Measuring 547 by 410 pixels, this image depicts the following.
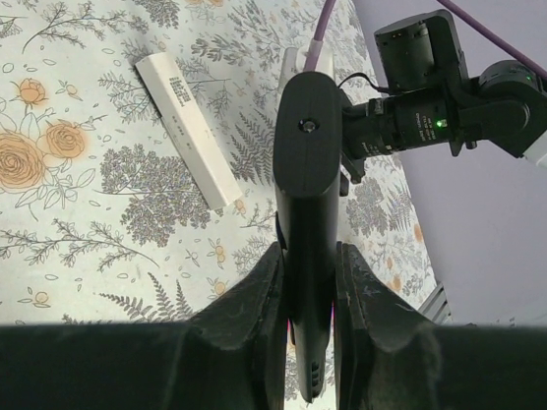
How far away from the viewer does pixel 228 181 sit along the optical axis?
419 millimetres

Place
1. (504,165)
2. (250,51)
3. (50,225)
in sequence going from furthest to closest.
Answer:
1. (504,165)
2. (250,51)
3. (50,225)

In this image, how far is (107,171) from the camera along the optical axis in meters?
0.353

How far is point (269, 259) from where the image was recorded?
12.2 centimetres

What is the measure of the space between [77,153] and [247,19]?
31.9 centimetres

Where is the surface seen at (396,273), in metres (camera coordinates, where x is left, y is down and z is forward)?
(-0.220, 0.122, 0.731)

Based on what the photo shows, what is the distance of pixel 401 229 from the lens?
31.22 inches

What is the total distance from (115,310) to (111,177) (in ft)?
0.341

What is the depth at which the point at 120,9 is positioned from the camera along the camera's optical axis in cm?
40.0

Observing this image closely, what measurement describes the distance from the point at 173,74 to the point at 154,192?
11.0cm

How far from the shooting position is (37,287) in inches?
11.63

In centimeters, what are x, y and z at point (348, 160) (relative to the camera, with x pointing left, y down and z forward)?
(-7.9, -4.6, 43.0)

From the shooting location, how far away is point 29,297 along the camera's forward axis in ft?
0.953

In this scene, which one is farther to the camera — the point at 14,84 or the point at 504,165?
the point at 504,165

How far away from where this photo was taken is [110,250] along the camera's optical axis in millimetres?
339

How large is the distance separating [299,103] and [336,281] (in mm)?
43

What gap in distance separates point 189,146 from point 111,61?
3.80 inches

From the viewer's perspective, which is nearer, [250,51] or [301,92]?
[301,92]

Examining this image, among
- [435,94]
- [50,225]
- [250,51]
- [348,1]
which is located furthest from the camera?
[348,1]

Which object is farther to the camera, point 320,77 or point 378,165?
point 378,165

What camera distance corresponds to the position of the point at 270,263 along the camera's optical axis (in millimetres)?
117

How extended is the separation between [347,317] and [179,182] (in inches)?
13.52

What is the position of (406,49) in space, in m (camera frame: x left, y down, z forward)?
(-0.116, -0.135, 0.354)
